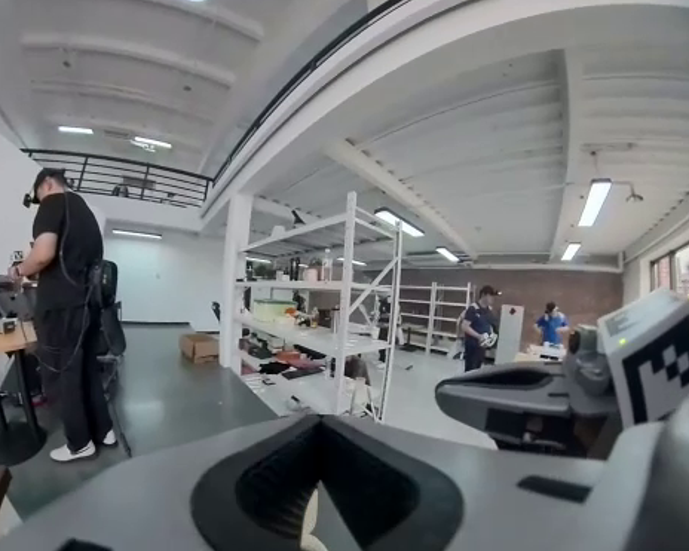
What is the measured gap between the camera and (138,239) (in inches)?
151.69

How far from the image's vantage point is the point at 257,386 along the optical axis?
2.268 metres

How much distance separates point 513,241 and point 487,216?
5.046ft

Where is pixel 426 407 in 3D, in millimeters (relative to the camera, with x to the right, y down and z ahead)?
(1125, 1699, 2605)

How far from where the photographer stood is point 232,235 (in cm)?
256.2

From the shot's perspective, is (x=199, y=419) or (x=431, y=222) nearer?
(x=199, y=419)

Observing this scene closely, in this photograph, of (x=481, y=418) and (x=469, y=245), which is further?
(x=469, y=245)

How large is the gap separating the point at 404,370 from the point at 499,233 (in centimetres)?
319.5

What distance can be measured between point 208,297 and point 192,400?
13.415ft

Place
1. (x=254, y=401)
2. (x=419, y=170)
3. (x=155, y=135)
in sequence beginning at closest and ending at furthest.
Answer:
(x=254, y=401) → (x=419, y=170) → (x=155, y=135)

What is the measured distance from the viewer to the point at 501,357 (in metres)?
4.576

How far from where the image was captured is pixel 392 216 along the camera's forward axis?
2945 mm

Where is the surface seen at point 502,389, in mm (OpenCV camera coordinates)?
(120, 81, 139)

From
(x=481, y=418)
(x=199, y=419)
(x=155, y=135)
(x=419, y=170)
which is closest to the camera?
(x=481, y=418)

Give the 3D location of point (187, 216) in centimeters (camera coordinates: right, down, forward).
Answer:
(-311.9, -129.0, 389.5)

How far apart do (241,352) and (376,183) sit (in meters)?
2.451

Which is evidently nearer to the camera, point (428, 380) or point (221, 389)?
point (221, 389)

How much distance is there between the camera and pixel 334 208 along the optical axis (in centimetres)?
373.6

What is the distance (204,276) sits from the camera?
16.170 feet

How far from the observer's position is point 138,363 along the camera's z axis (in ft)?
6.463

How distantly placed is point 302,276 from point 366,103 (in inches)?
52.97

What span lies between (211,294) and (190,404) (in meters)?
4.191

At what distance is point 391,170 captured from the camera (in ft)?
8.308
